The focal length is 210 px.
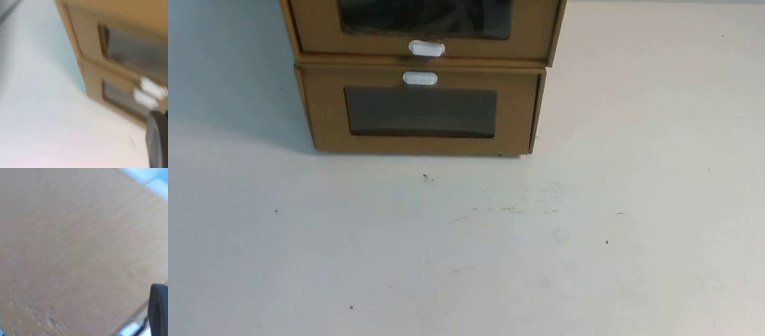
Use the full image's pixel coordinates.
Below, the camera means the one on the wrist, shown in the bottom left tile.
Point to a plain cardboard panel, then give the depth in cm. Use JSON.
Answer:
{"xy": [63, 245], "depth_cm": 28.6}

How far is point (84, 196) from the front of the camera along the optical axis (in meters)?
0.346

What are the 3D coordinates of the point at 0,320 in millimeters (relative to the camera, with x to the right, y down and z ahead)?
(-88, 73, 227)

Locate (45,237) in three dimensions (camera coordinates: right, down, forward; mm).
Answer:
(-53, -21, 294)

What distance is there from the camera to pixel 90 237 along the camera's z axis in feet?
0.968

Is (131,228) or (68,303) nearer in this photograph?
(68,303)

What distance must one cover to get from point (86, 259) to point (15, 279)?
90mm

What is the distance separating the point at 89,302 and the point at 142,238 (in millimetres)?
122

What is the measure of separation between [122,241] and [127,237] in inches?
0.41

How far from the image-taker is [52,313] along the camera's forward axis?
9.03 inches

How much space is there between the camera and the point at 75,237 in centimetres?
29.5

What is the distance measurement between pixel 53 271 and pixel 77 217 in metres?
0.101

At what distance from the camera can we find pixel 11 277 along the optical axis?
25.4cm

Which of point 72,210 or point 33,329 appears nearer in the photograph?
point 33,329

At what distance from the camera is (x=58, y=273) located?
0.849 ft

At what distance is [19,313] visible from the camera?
229 millimetres

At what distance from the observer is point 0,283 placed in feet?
0.816
